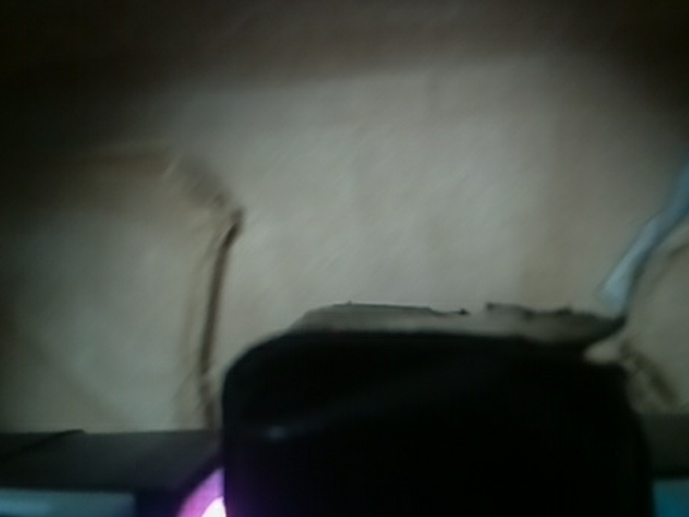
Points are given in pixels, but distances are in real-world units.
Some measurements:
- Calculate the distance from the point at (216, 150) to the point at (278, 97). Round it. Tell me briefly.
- It's about 0.02 m.
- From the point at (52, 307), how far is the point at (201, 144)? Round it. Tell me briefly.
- Approximately 0.05 m.
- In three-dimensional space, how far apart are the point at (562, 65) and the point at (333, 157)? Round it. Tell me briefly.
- Looks like 0.06 m.
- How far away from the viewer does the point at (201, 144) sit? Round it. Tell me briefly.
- Approximately 0.12 m.
